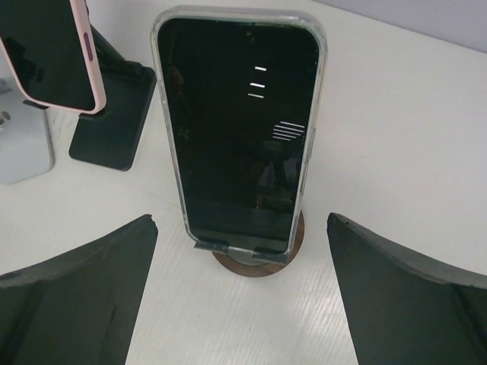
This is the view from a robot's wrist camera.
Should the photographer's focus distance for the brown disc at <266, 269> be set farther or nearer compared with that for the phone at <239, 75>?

farther

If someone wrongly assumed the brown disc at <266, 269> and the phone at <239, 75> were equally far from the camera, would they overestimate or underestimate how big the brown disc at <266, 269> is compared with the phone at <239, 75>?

underestimate

